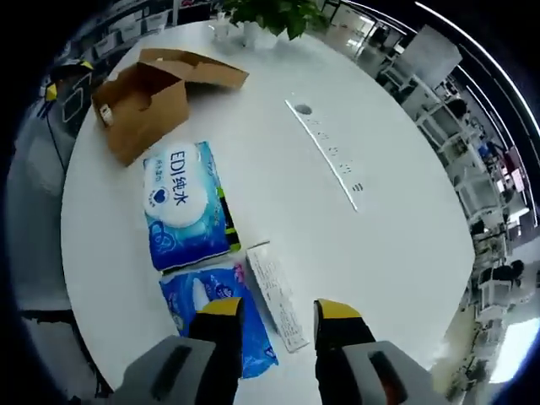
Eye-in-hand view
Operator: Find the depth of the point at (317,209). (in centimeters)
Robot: 27.0 cm.
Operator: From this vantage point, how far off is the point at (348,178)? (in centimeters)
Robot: 30.7 cm.
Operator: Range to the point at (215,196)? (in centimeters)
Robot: 20.1 cm.
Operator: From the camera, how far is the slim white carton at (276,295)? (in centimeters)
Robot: 16.0 cm.
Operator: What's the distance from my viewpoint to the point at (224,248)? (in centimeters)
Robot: 19.4 cm.
